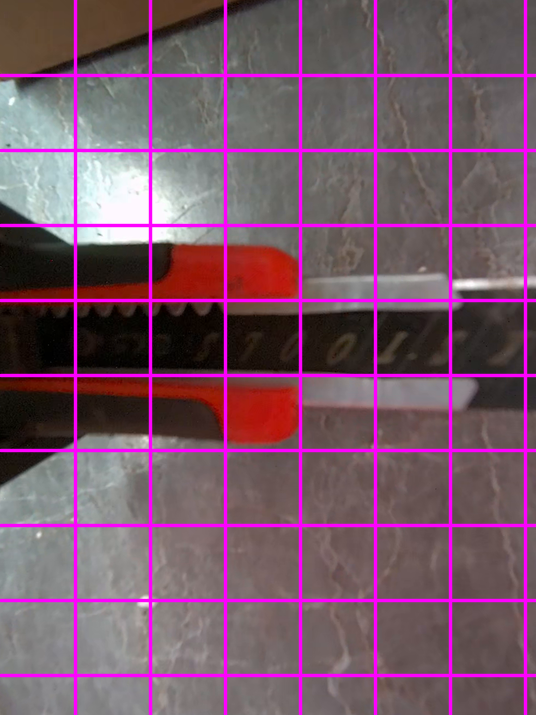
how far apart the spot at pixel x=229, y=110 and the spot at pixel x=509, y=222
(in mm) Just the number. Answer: 77
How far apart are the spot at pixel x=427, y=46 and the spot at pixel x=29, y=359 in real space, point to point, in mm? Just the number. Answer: 113
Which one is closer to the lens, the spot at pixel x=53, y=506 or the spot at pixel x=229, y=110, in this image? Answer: spot at pixel x=229, y=110
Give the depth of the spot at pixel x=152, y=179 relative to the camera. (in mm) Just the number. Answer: 109
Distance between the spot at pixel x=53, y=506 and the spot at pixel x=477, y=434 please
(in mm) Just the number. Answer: 121
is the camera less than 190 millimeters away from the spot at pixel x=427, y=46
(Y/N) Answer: Y
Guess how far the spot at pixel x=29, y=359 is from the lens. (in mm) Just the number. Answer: 65
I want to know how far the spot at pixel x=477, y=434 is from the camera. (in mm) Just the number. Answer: 91
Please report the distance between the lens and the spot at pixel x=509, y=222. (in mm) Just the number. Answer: 87
